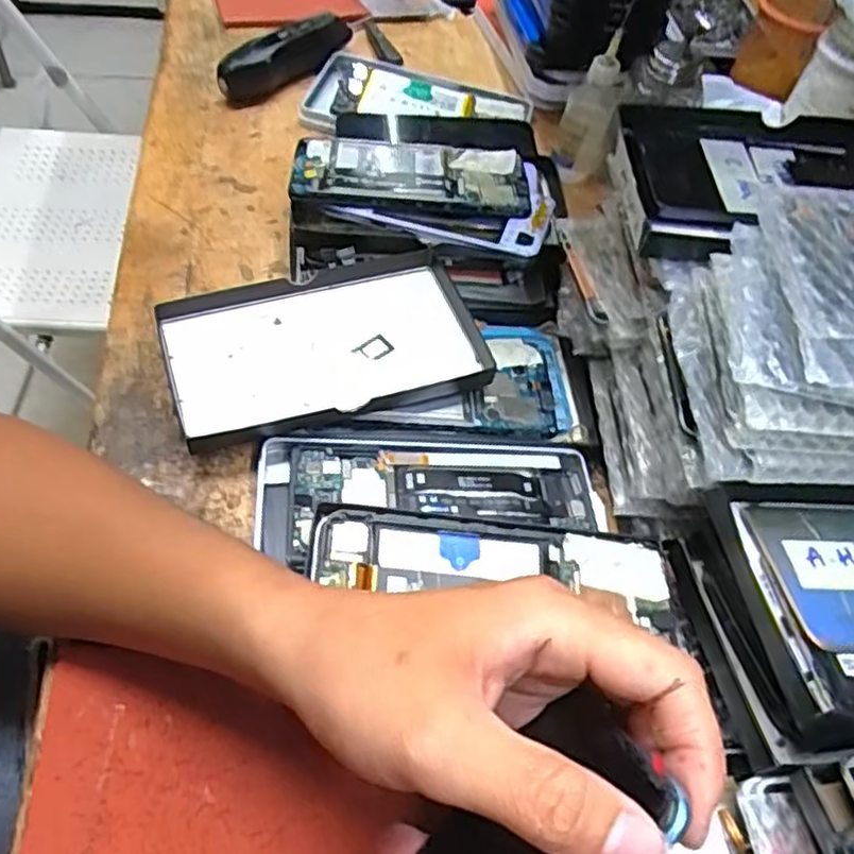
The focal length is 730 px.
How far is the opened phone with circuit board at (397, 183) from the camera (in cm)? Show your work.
Edge pixels: (290, 171), (531, 187)
Physical size ~ 16.0 cm
Size in the image = sqrt((531 - 290)**2 + (187 - 171)**2) = 242 px
Distance from the camera = focal length * physical size / size in the image = 730 * 16.0 / 242 = 48.3 cm
